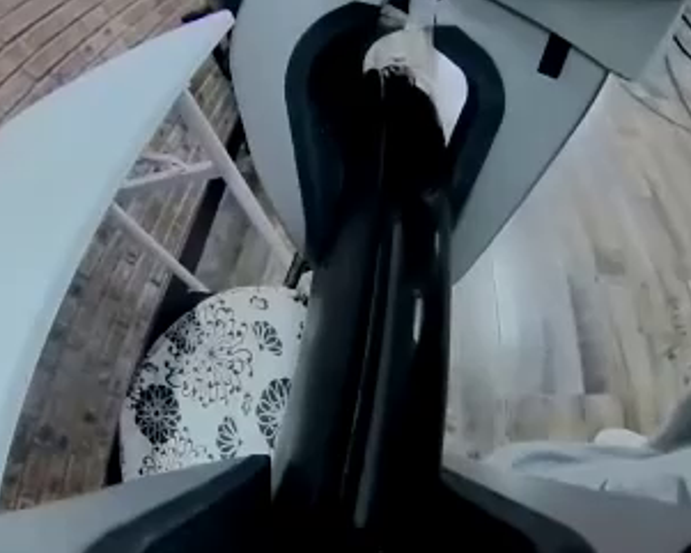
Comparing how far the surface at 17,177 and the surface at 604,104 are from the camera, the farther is the surface at 604,104.
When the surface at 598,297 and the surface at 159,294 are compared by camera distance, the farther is the surface at 159,294.
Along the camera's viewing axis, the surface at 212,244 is 48.9 inches out.
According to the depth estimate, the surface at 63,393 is 26.4 inches from the camera.
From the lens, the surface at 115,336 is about 33.8 inches away.
